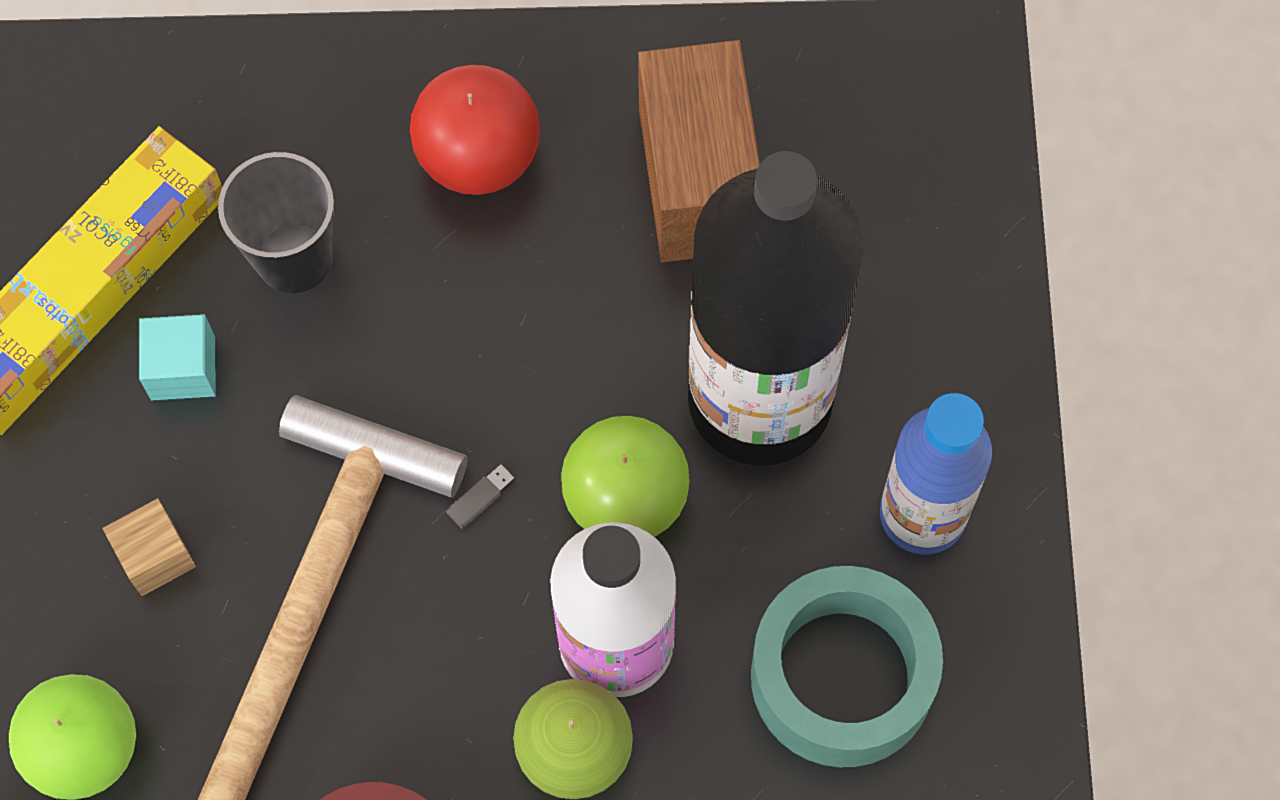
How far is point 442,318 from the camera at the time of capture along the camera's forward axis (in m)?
1.522

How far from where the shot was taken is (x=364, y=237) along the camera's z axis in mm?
1541

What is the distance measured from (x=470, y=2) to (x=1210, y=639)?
3.216ft

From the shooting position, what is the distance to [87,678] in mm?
1399

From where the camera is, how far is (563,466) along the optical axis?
144.6 centimetres

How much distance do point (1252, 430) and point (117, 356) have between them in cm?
127.2

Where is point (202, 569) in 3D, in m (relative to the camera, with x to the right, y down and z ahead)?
(-0.258, 0.100, 1.469)

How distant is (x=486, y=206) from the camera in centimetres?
154.7

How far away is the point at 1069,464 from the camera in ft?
7.843

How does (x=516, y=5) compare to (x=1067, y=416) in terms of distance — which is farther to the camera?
(x=516, y=5)

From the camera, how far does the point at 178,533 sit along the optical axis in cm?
147.6

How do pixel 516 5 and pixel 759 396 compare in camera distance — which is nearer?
pixel 759 396

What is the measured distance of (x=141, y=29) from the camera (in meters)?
1.591

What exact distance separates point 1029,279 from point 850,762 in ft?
1.068

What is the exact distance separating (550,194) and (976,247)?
0.874 ft

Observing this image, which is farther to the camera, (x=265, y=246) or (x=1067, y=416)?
(x=1067, y=416)

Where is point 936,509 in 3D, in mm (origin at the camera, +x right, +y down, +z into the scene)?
(165, 61, 1386)
